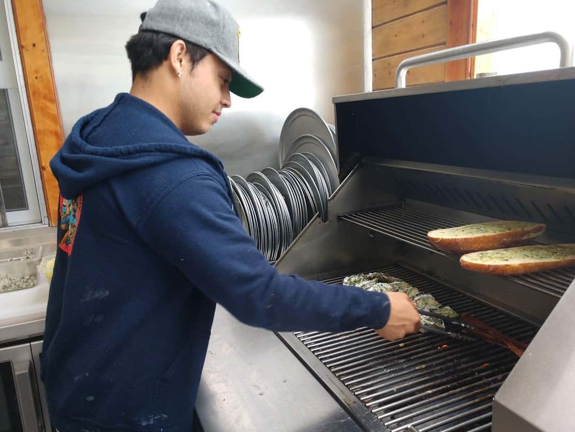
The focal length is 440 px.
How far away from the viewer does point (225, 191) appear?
2.68 ft

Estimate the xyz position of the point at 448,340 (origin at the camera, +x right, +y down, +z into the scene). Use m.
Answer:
(0.40, 0.31, 1.09)

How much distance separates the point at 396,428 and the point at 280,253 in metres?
1.04

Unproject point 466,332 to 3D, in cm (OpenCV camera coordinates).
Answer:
(44, 29, 108)

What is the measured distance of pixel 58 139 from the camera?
1.97 metres

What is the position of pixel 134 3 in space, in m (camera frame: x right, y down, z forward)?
(-0.71, -0.98, 2.02)

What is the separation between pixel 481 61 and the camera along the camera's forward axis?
2063 millimetres

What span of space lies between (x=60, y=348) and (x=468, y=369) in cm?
85

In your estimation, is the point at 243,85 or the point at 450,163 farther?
the point at 450,163

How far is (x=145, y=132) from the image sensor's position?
2.56ft

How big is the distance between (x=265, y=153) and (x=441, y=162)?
4.01 ft

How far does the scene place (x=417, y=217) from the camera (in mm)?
1377

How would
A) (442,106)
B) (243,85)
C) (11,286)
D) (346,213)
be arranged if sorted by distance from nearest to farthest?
(243,85), (442,106), (346,213), (11,286)

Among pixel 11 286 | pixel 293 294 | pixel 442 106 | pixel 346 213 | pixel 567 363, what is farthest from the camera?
pixel 11 286

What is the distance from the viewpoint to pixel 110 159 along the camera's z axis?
74cm

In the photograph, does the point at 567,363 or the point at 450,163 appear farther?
the point at 450,163

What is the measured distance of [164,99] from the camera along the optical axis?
33.6 inches

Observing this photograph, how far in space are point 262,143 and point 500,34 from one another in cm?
127

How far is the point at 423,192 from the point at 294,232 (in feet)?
1.81

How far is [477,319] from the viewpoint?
1122 mm

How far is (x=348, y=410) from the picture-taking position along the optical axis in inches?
33.0

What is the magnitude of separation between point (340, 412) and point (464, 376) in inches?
11.9

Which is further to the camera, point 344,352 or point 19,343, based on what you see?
point 19,343
